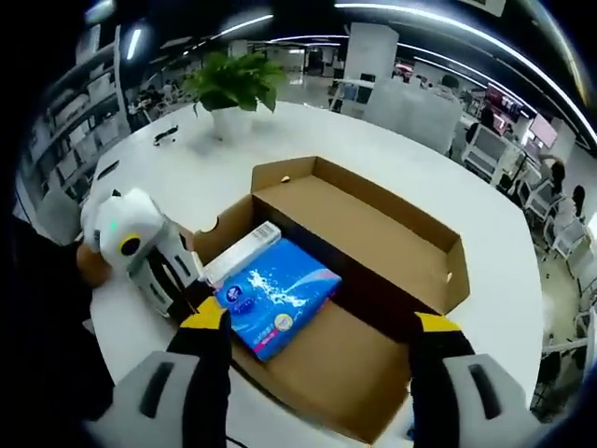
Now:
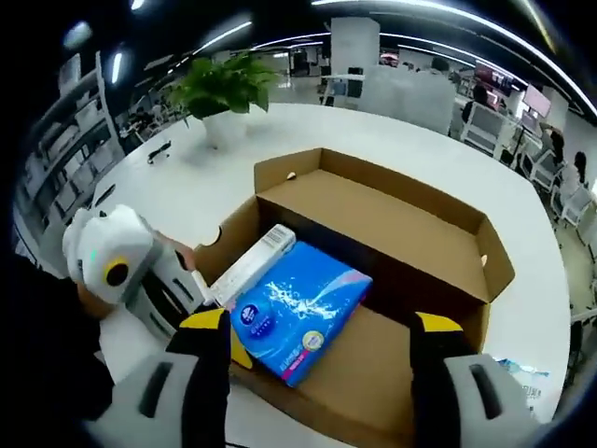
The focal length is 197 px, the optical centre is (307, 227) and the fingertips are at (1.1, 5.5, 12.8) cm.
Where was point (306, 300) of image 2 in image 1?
[282, 288]
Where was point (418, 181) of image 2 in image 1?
[399, 197]
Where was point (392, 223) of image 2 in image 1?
[367, 233]
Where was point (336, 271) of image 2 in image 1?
[311, 267]
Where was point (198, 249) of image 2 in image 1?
[197, 234]
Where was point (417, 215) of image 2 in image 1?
[393, 228]
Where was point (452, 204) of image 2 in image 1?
[429, 223]
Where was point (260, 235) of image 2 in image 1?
[251, 229]
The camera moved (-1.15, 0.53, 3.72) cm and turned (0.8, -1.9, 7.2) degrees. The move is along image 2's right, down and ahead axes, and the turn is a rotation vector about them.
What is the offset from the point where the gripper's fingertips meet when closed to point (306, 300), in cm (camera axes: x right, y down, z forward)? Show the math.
In image 1: (282, 288)
Lens distortion: small
With the camera's turn undone = (282, 288) rotated by (-0.8, 1.9, -7.2) degrees = (297, 293)
Parallax in x = 297 − 306 = -9 px, too small to triangulate
Estimated depth ≈ 18.2 cm
Right of the camera ≈ -0.1 cm
Down from the camera ≈ 7.0 cm
From the fingertips = (right, down, depth) − fingertips = (-0.1, 7.0, 18.2) − (1.1, 5.5, 12.8) = (-1.2, 1.5, 5.4) cm
Would closing now pinch that exact spot? no
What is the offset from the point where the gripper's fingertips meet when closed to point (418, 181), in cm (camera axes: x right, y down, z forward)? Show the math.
In image 1: (399, 197)
Lens distortion: too large to triangulate
Estimated depth ≈ 26.1 cm
Right of the camera ≈ 16.9 cm
Down from the camera ≈ -7.1 cm
From the fingertips = (right, down, depth) − fingertips = (16.9, -7.1, 26.1) − (1.1, 5.5, 12.8) = (15.8, -12.6, 13.3) cm
Would closing now pinch that exact spot? no
